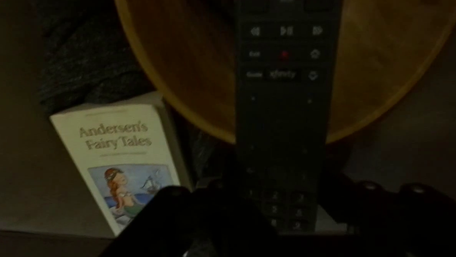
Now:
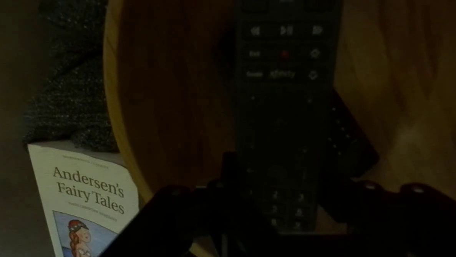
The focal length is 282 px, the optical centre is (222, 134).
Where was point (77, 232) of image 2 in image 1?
[114, 179]
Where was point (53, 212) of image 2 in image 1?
[88, 169]
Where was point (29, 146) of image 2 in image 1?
[52, 117]
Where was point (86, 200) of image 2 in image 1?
[115, 147]
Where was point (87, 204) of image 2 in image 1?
[117, 150]
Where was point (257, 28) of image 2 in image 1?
moved
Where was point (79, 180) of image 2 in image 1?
[104, 132]
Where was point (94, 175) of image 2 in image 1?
[117, 122]
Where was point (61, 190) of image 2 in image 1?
[91, 147]
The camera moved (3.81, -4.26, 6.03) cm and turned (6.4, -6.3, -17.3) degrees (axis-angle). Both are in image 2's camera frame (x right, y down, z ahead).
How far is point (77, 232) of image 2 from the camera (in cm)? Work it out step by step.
Same point in image 1: (114, 179)
Lens distortion: small
With the camera's turn undone = (114, 179) rotated by (-6.4, 6.3, 17.3) degrees = (133, 180)
Parallax in x = 133 - 77 = 56 px
Pixels from centre = 133 - 222 = -89 px
Depth = (focal length × move right - pixels from centre × move ahead) / parallax = (282 × 3.81 - (-89) × 6.03) / 56 = (1074.42 - (-536.67)) / 56 = 1611.09 / 56 = 28.8 cm
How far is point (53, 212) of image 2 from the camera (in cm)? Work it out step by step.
Same point in image 1: (88, 169)
Lens distortion: small
With the camera's turn undone = (88, 169) rotated by (-6.4, 6.3, 17.3) degrees = (114, 163)
Parallax in x = 114 - 53 = 61 px
Pixels from centre = 114 - 222 = -108 px
Depth = (focal length × move right - pixels from centre × move ahead) / parallax = (282 × 3.81 - (-108) × 6.03) / 61 = (1074.42 - (-651.24)) / 61 = 1725.66 / 61 = 28.3 cm
